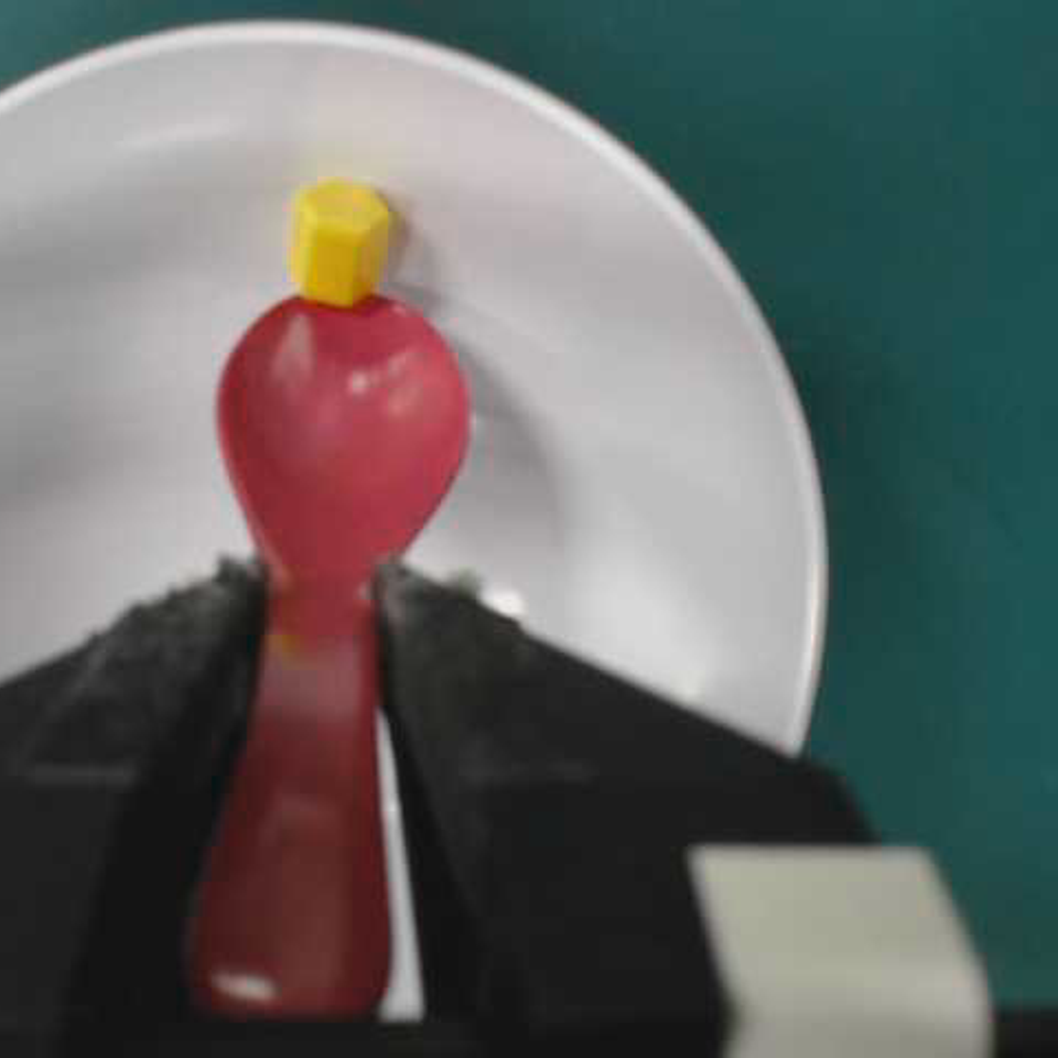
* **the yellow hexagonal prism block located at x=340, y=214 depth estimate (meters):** 0.21
